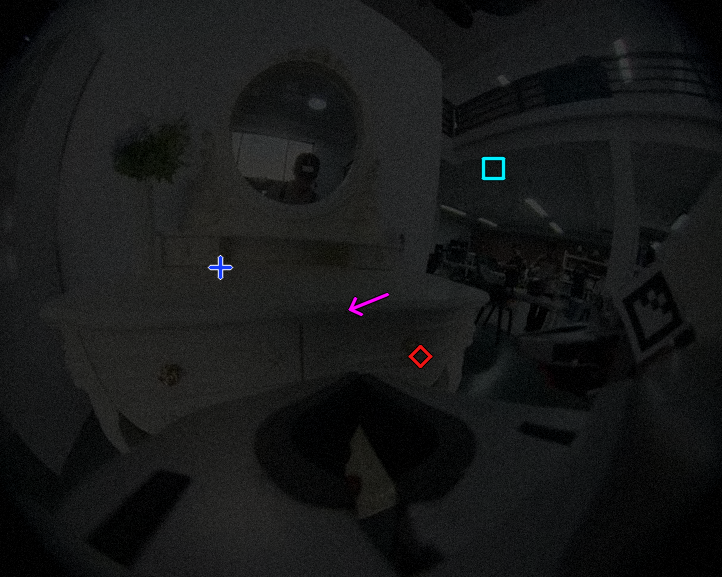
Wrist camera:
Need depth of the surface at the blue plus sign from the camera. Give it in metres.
0.382 meters.
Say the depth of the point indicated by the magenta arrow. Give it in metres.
0.268 meters.
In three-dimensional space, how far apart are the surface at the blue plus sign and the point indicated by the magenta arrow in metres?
0.362 meters.
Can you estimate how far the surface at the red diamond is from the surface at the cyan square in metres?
3.787 meters.
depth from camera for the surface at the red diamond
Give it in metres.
0.351 meters.
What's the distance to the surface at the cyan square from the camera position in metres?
2.397 meters.
